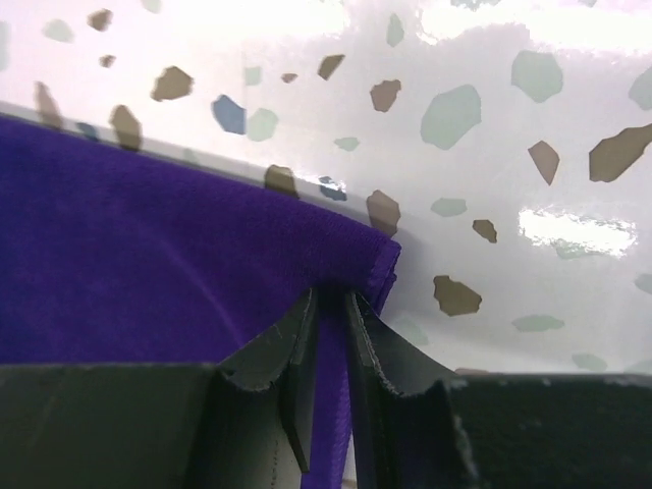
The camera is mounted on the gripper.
[request] quick check: the spot at (x=613, y=95) or the spot at (x=191, y=339) closer to cam?
A. the spot at (x=191, y=339) B. the spot at (x=613, y=95)
[reply] B.
[request] quick check: the spot at (x=168, y=233) or the spot at (x=459, y=237) closer to cam?
A. the spot at (x=459, y=237) B. the spot at (x=168, y=233)
[reply] A.
[request] quick check: the spot at (x=434, y=147) or the spot at (x=49, y=320) closer to cam?
A. the spot at (x=434, y=147) B. the spot at (x=49, y=320)
[reply] A.
[request] Based on this photo, what's the distance between the spot at (x=434, y=147) and the spot at (x=613, y=95)?
A. 5.1cm B. 2.7cm
[reply] A.
